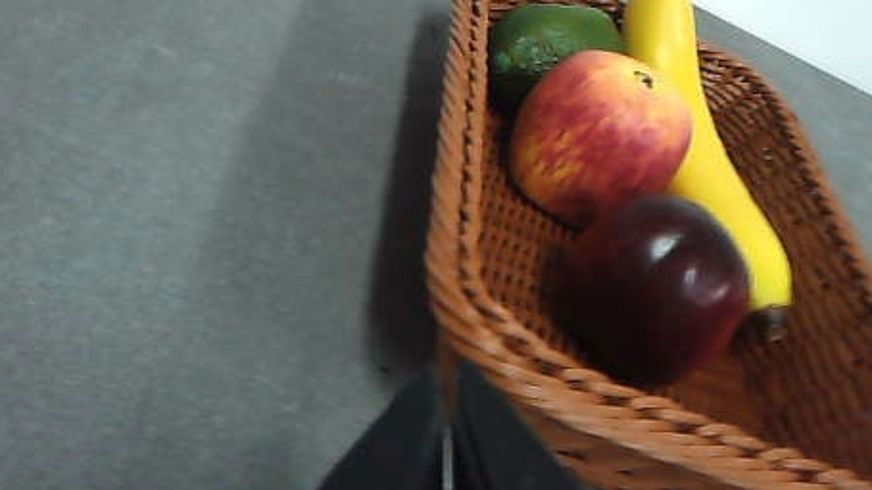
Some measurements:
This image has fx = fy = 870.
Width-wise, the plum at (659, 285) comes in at 6.3 cm.
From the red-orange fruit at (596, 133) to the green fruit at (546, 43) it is 7.2 cm.
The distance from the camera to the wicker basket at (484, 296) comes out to 22.9 cm.
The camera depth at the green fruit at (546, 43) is 39.1 cm.
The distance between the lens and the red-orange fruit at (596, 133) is 33.6 cm.
